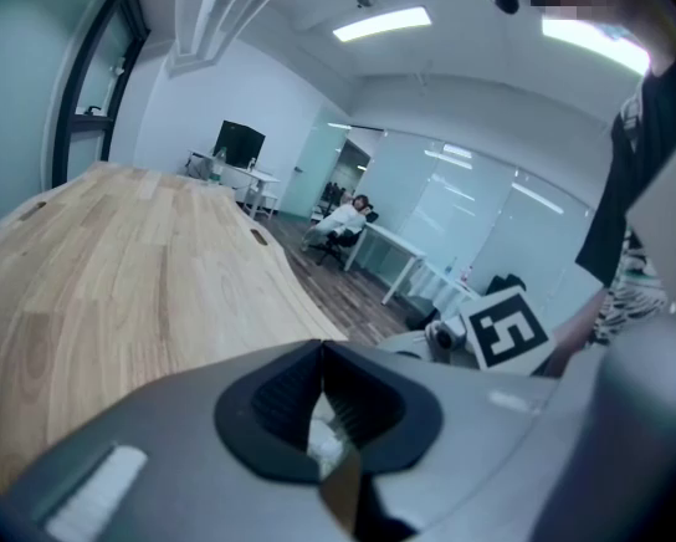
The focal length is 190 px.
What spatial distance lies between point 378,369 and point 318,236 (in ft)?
8.087

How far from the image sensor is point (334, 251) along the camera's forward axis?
283.7 centimetres

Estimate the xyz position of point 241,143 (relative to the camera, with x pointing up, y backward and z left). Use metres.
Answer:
(1.433, -1.656, 1.075)

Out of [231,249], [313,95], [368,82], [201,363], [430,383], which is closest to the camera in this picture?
[430,383]

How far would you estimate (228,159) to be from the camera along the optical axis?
1.750 metres

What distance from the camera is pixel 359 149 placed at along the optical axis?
11.736 feet

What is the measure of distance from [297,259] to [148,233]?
2120 millimetres

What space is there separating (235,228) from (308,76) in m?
3.630

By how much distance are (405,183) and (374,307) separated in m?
2.049

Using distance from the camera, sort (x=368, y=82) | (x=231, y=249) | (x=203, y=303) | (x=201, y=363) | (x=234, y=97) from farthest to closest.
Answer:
(x=368, y=82) → (x=234, y=97) → (x=231, y=249) → (x=203, y=303) → (x=201, y=363)

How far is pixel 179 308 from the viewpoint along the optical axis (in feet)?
0.774

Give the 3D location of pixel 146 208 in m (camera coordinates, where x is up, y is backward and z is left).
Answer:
(0.174, -0.374, 0.573)

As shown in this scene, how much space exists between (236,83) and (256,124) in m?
0.717

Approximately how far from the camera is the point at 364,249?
3.190 meters

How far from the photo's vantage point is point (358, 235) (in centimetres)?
260.0

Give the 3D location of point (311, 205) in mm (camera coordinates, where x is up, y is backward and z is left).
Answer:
(1460, -3981, 587)

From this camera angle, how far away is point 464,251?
2.324 m

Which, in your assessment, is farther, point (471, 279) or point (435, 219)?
point (435, 219)

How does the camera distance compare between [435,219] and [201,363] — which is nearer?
[201,363]

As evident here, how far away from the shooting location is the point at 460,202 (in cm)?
232.6

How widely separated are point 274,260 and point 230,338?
0.970ft

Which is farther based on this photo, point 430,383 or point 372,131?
point 372,131

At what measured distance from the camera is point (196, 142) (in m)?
1.842
